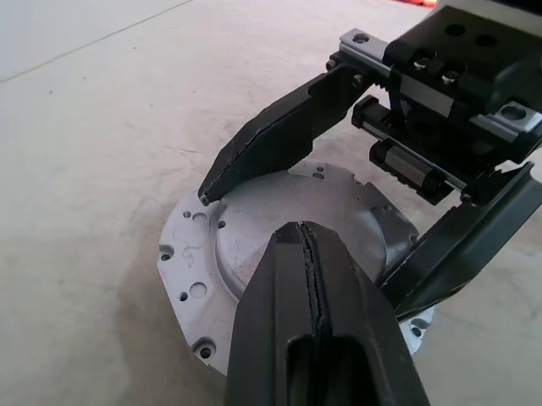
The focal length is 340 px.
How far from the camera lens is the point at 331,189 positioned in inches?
5.16

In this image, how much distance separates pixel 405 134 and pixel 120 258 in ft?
0.425

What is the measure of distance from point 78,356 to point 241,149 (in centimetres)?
9.3

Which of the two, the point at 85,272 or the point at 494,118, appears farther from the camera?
the point at 85,272

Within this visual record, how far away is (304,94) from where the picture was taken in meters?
0.124

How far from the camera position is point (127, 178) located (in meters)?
0.178

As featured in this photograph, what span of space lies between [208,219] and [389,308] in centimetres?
7.3

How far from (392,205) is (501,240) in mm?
44

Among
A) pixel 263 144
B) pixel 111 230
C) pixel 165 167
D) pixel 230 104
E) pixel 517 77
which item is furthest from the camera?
pixel 230 104

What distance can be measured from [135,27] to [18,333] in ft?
0.966

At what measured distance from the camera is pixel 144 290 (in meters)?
0.135

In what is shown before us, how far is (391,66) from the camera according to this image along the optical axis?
109 millimetres

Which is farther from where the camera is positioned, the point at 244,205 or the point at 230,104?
the point at 230,104

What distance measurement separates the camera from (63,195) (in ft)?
0.545

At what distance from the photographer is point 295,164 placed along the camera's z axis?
14.0cm

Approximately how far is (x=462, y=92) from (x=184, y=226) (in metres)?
0.097

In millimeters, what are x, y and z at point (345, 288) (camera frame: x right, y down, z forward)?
(15, 17, 67)

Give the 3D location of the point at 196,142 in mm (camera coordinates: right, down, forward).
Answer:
(-46, -38, 203)

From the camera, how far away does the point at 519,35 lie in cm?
9.2

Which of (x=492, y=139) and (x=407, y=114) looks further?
(x=407, y=114)

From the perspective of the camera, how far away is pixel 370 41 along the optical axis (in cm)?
12.0

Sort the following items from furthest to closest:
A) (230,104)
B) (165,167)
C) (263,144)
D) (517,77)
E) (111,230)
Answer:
(230,104) → (165,167) → (111,230) → (263,144) → (517,77)

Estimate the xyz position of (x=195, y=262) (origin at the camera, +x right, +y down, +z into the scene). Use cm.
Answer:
(-2.5, 1.9, 10.9)
